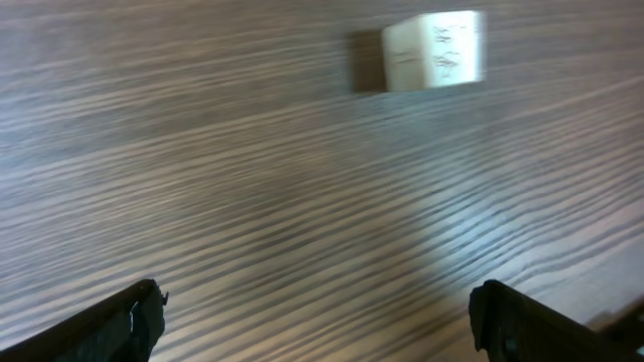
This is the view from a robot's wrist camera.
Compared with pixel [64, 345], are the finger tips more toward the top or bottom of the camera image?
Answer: Top.
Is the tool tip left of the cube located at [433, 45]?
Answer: Yes.
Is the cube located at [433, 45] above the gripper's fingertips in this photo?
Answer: Yes.
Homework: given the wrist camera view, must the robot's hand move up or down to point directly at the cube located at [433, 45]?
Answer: Up.
